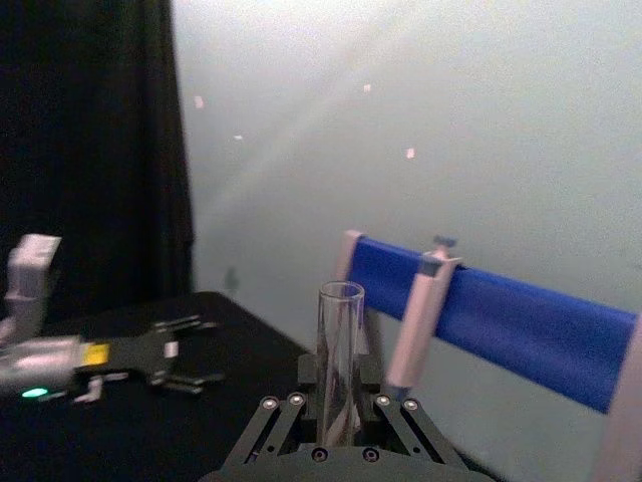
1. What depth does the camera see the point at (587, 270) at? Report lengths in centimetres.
about 36.4 cm
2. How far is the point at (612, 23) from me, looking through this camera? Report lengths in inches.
about 12.8 in
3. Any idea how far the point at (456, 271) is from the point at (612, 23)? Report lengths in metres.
about 0.242 m
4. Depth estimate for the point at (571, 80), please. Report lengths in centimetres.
about 35.3 cm
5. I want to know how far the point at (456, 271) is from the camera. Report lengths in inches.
about 13.6 in
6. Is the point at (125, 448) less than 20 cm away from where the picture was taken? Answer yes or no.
no
